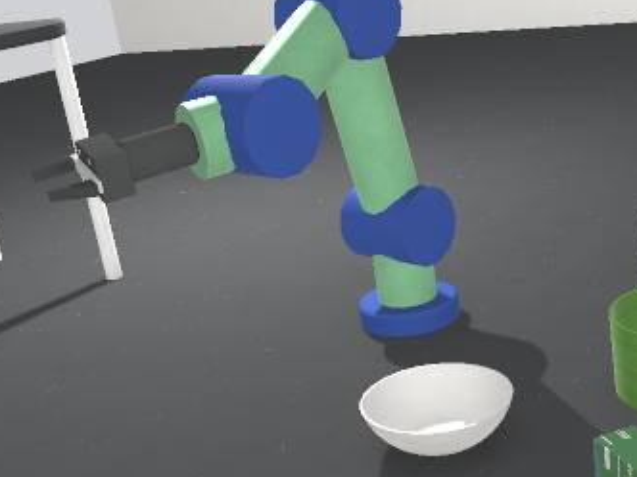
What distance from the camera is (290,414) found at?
4.005ft

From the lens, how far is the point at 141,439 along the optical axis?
122.2 centimetres

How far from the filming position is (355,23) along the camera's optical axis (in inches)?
48.72

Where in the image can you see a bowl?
(438,407)

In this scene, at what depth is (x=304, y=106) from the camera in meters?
1.113

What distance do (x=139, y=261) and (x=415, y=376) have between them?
35.93 inches

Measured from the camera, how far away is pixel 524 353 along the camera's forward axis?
128.0 cm

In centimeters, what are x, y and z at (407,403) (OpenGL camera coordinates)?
(10.3, -19.0, -115.4)

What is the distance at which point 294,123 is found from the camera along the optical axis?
110.7 centimetres

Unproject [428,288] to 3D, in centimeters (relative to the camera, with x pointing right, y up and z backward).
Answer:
(15.5, -7.0, -141.0)

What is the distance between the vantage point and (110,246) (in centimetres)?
184.9

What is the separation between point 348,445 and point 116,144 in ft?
1.349

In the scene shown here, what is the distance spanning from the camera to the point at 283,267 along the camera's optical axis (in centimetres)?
177.8
